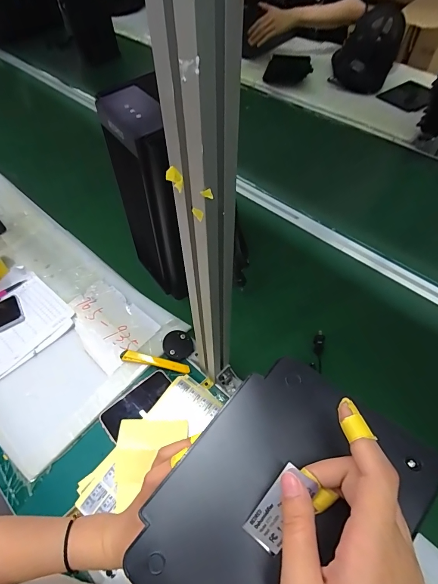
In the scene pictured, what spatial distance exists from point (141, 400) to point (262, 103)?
41.68 inches

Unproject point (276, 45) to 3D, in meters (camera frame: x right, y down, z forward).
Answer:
(0.203, -0.914, 1.435)

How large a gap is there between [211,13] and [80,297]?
64.4 cm

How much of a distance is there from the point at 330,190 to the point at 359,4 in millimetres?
615

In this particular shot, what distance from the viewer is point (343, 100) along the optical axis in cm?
119.4

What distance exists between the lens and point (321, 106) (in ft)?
3.882

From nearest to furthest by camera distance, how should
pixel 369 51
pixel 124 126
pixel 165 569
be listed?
pixel 165 569, pixel 124 126, pixel 369 51

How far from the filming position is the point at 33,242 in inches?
33.57

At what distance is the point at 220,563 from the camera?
0.192 meters

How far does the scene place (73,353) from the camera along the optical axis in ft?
2.152

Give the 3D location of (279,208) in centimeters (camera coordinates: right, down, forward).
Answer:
(14.8, -20.5, 91.4)

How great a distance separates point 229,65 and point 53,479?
0.626 m

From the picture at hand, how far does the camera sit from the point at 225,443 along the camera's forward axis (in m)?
0.232

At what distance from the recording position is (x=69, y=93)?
1458 millimetres

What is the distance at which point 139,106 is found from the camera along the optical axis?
1.728ft

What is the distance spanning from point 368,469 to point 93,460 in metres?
0.519

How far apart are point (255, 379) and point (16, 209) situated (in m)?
0.973

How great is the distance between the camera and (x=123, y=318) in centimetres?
69.7

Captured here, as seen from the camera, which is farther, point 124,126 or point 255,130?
point 255,130

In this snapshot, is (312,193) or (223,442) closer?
(223,442)

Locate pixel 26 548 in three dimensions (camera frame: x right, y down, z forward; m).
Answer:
(-0.184, 0.244, 0.270)

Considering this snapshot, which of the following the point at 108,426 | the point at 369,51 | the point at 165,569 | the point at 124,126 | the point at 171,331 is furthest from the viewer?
the point at 369,51
